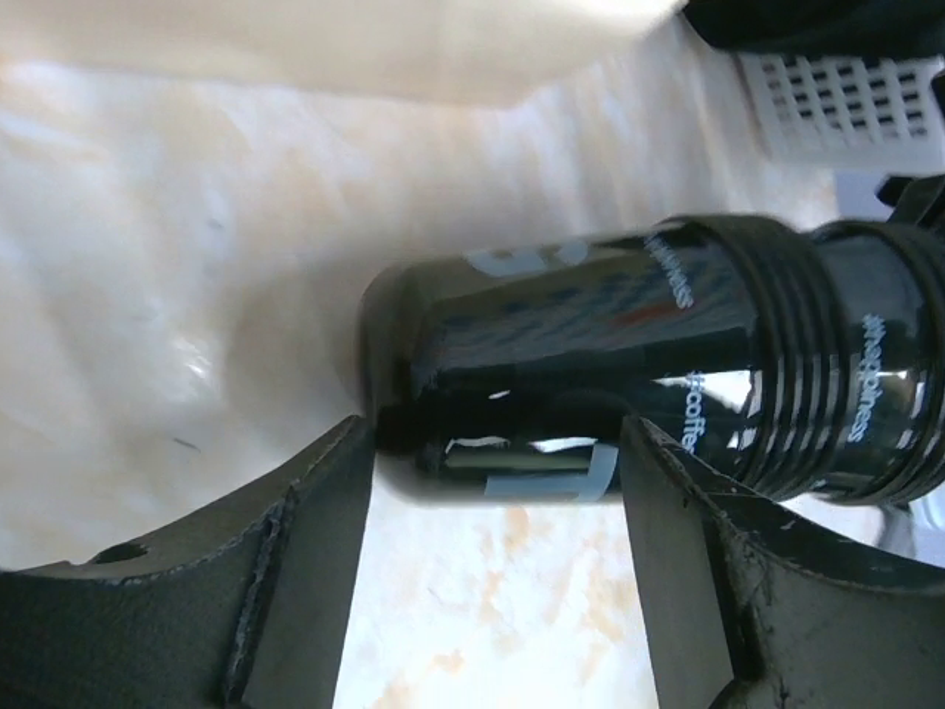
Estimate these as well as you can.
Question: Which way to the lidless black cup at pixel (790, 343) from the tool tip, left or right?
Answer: right

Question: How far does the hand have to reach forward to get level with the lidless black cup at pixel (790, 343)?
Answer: 19 mm

